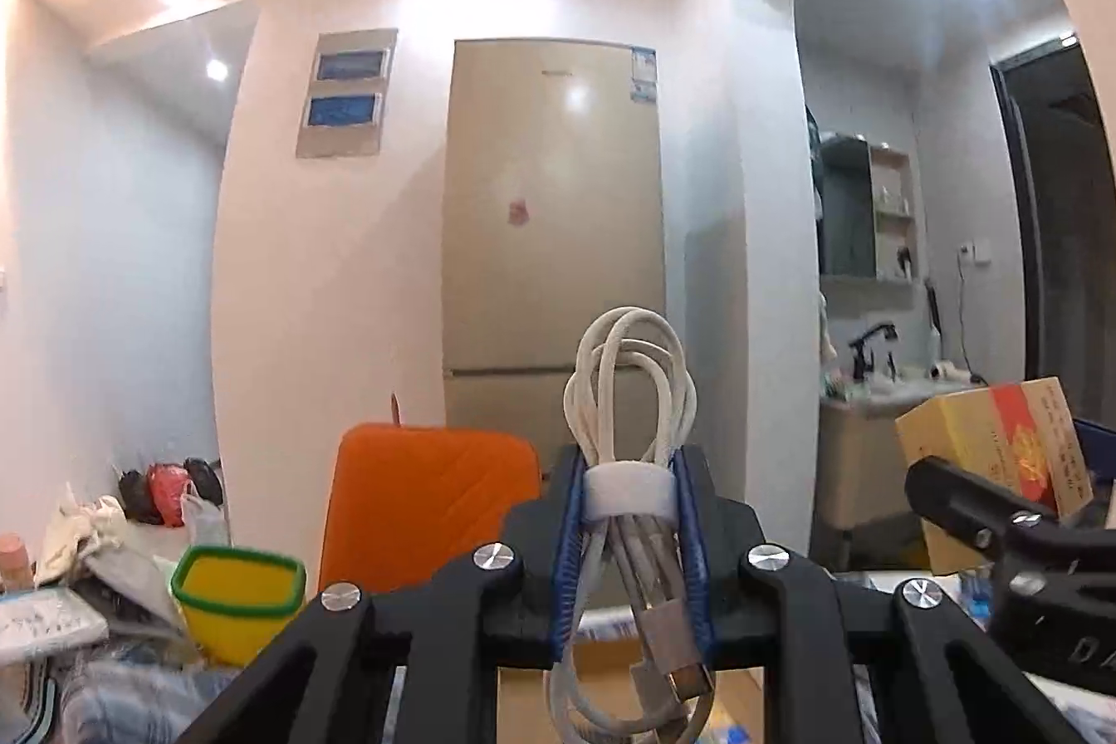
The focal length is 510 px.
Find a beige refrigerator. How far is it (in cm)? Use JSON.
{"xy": [553, 159], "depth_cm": 114.3}
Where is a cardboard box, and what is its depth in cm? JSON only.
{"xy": [1033, 443], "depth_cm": 14.1}
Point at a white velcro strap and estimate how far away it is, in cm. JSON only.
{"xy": [622, 488], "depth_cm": 10.3}
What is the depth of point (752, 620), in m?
0.067
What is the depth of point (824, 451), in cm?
151.0
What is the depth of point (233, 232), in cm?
136.5
